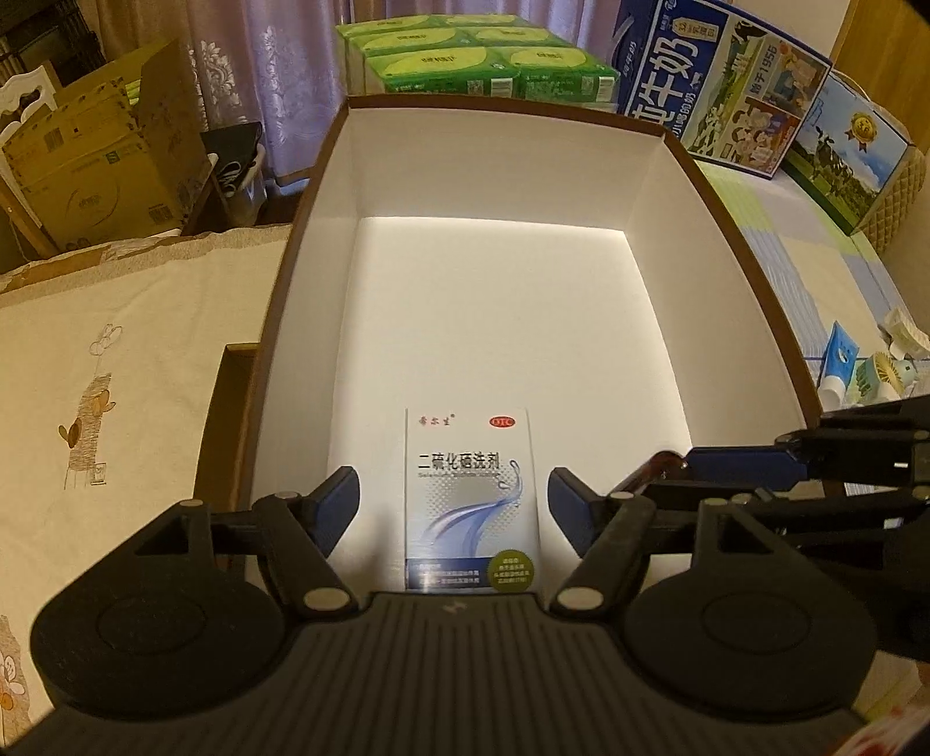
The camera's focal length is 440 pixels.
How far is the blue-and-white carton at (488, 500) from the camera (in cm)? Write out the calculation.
Physical size ≈ 6.2 cm
Opposite edges: (406, 500), (535, 500)
Size in pixels = 535 − 406 = 129 px
Depth = focal length × physical size ÷ size in pixels = 440 × 6.2 ÷ 129 = 21.1 cm
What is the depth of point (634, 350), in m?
0.298
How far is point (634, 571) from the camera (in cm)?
6.9
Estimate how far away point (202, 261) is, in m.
0.674
